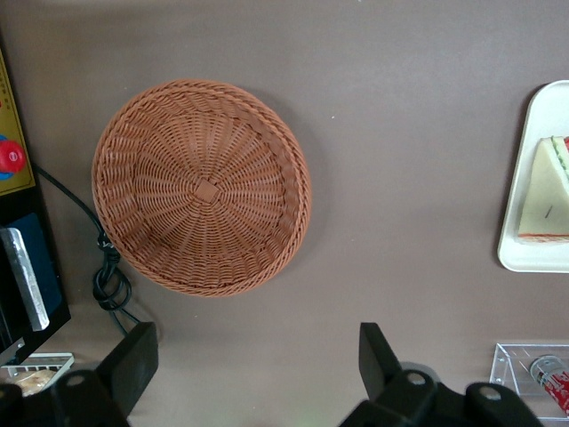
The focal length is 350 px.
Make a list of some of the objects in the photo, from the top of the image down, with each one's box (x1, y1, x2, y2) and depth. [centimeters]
black toaster oven: [0, 43, 70, 366], 45.8 cm
round wicker basket: [92, 80, 311, 296], 48.3 cm
white rectangular plate: [498, 80, 569, 273], 44.5 cm
sandwich: [518, 137, 569, 243], 44.8 cm
clear plastic tray: [490, 343, 569, 427], 57.0 cm

